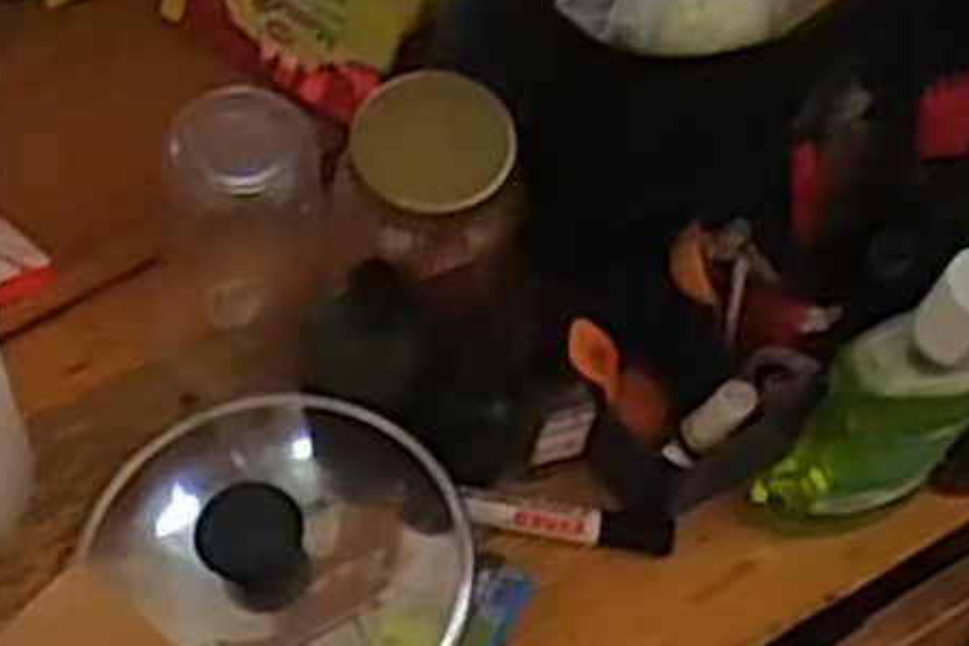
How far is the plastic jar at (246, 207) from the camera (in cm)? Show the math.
Edge pixels: (251, 85), (234, 330)
Real size: about 10.3 cm
Size in pixels = sqrt((251 - 234)^2 + (330 - 85)^2) = 246 px
Focal length: about 1590 px
Distance = focal length * real size / size in pixels = 1590 * 10.3 / 246 = 66.6 cm
